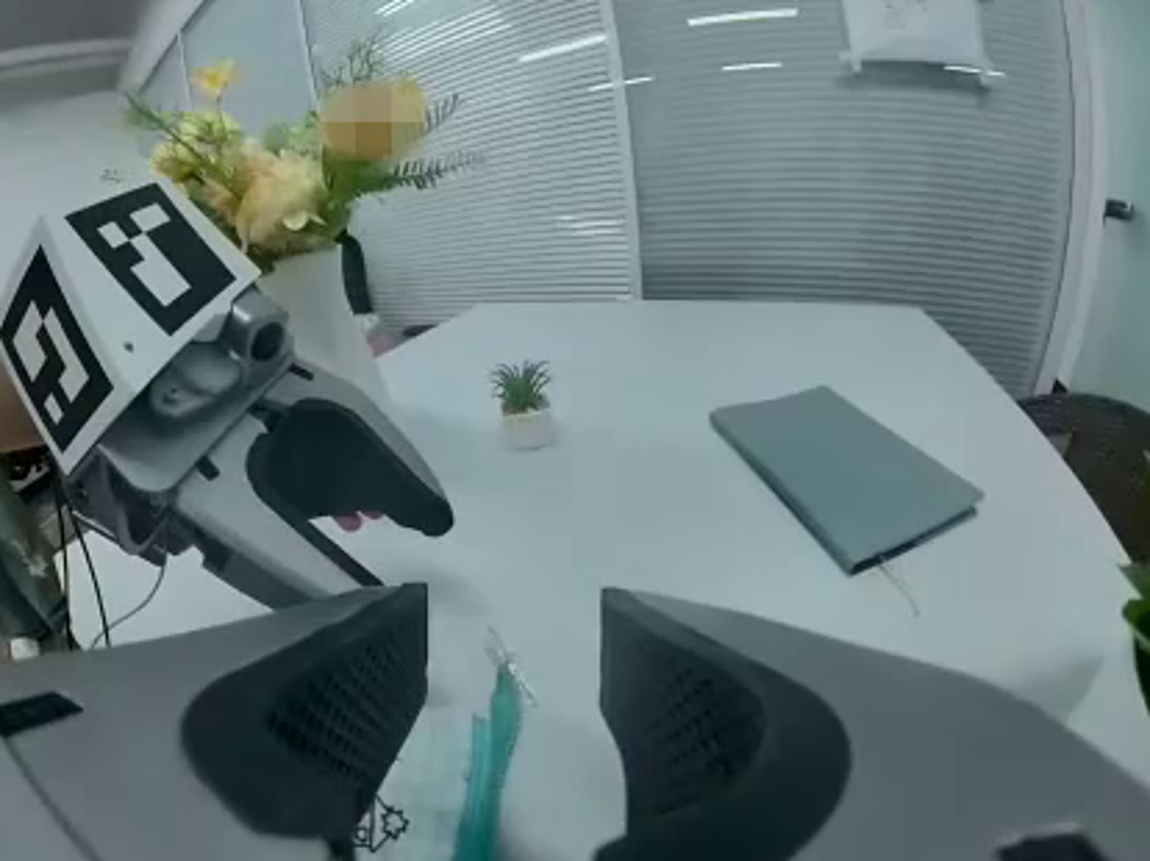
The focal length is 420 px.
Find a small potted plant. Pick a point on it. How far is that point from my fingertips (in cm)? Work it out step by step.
Where the fingertips would meet: pixel (496, 573), depth ~ 10.7 cm
Small potted plant: pixel (518, 384), depth ~ 41.8 cm
Ahead = object depth - fingertip depth = 41.8 - 10.7 = 31.1 cm
Right of the fingertips ~ 0.3 cm
Down from the fingertips ~ -4.5 cm
Straight-line distance = sqrt(ahead**2 + right**2 + down**2) = sqrt(31.1**2 + 0.3**2 + (-4.5)**2) = 31.4 cm
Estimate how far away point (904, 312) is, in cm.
61.7
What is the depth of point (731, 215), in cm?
91.0
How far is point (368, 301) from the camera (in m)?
1.48
